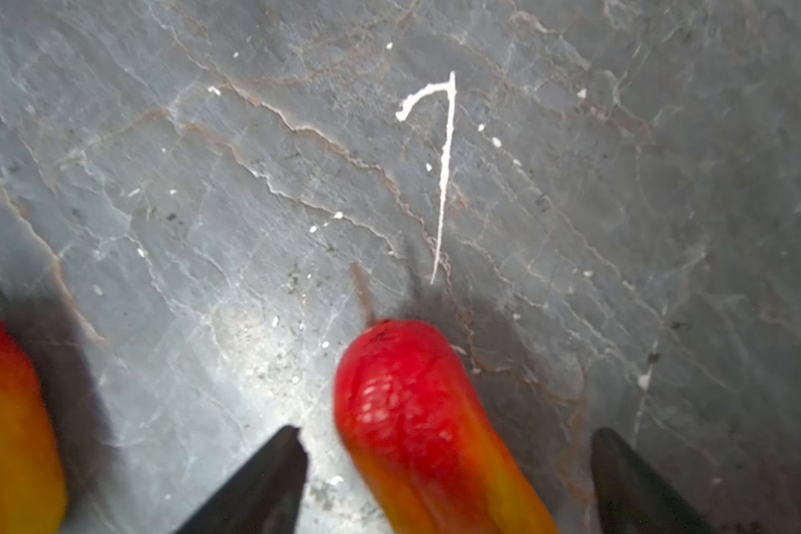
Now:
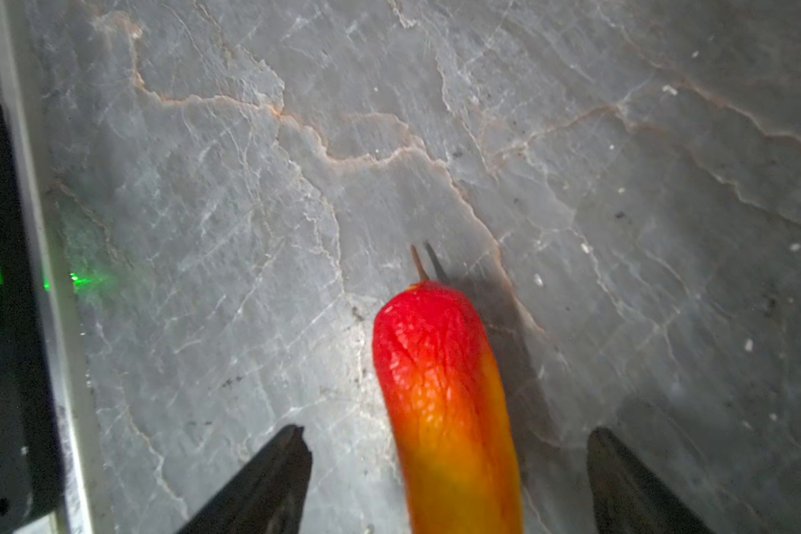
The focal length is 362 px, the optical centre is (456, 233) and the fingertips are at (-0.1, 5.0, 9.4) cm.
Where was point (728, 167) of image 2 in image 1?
[262, 162]
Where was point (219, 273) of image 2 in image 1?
out of view
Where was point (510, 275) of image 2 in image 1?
[70, 289]
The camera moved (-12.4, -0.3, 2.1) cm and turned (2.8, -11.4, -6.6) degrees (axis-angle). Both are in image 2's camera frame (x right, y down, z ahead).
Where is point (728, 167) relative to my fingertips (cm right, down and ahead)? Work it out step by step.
In image 1: (262, 162)
Lens distortion: small
Without the rotation = (262, 162) rotated by (-2.8, 11.4, 6.6) degrees = (355, 169)
Shift in x = 355 - 728 = -373 px
Pixels from centre = 355 - 456 = -101 px
Depth = (focal length * move right - pixels from centre * move ahead) / shift = (362 * (-12.4) - (-101) * 2.1) / (-373) = (-4488.8 - (-212.1)) / (-373) = -4276.7 / (-373) = 11.5 cm
Right of the camera ≈ 8.7 cm
Down from the camera ≈ -1.9 cm
From the fingertips = (right, down, depth) - fingertips = (8.7, -1.9, 11.5) - (-0.1, 5.0, 9.4) = (8.8, -6.9, 2.1) cm
If I closed now, would that point be between the fingertips? no
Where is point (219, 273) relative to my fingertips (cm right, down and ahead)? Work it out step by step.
In image 1: out of view, so can't triangulate
Depth ≈ 15.0 cm
Right of the camera = (x - centre x) * depth / focal length = (219 - 456) * 15.0 / 362 = -9.8 cm
Down from the camera = (y - centre y) * depth / focal length = (273 - 233) * 15.0 / 362 = 1.7 cm
From the fingertips = (right, down, depth) - fingertips = (-9.8, 1.7, 15.0) - (-0.1, 5.0, 9.4) = (-9.7, -3.3, 5.6) cm
If I closed now, would that point be between the fingertips? no
